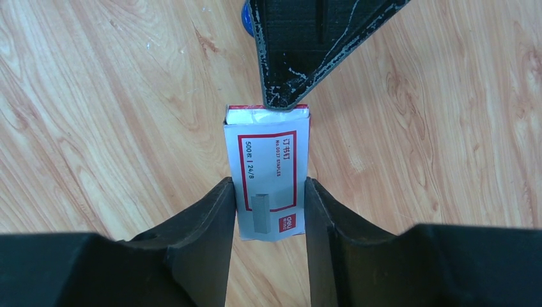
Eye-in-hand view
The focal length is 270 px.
- camera proximity the spot at pixel (92,180) vs the spot at pixel (372,87): The spot at pixel (92,180).
- Euclidean distance the spot at pixel (92,180) to the spot at pixel (385,158): 266mm.
- depth at the spot at pixel (273,48): 98mm.
- depth of the spot at pixel (520,17): 305mm.
- distant one of the spot at pixel (385,158), the spot at pixel (190,174): The spot at pixel (385,158).
- the spot at pixel (156,128) distance from lens: 219mm.
